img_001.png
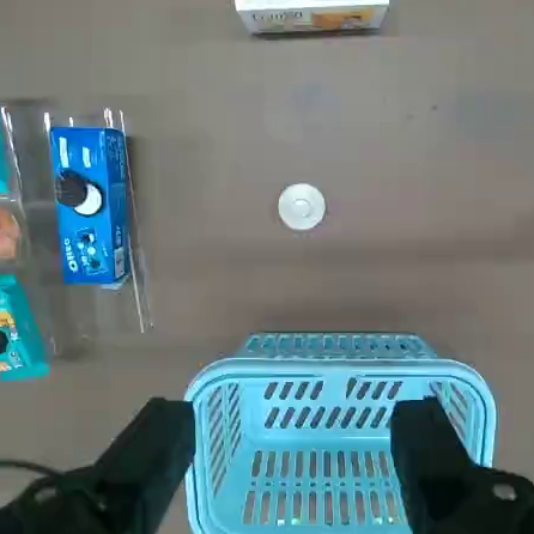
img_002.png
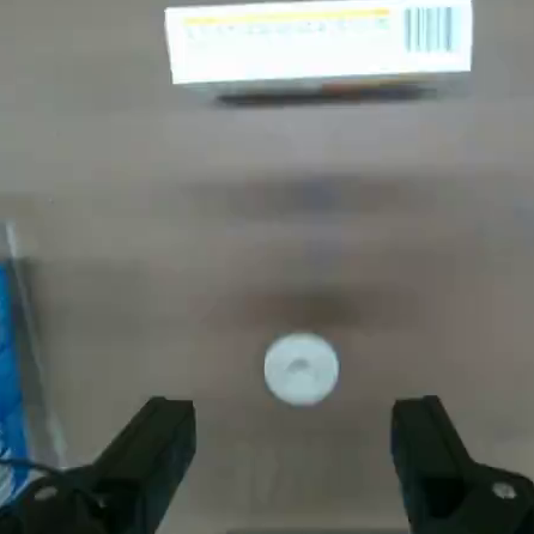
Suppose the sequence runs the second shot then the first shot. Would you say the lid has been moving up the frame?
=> yes
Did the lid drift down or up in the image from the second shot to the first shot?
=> up
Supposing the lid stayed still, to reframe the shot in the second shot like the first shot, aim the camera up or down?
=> down
